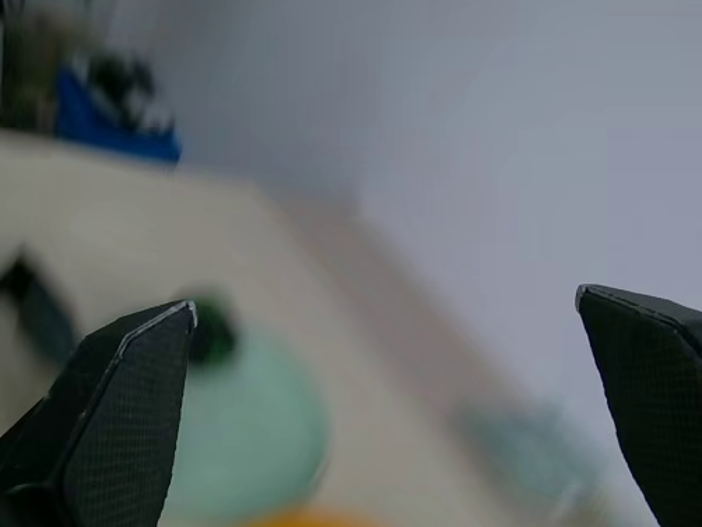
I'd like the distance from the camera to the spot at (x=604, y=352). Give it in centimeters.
9.4 centimeters
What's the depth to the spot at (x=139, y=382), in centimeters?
7.4 centimeters
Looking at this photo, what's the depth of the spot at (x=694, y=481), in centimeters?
7.1 centimeters
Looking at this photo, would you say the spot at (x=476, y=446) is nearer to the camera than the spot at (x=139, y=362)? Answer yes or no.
no
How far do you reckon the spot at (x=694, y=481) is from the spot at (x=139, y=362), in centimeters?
7.4 centimeters
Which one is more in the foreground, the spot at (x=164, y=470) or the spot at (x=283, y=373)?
the spot at (x=164, y=470)
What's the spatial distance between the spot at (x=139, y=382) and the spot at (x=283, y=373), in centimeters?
45.0 centimeters
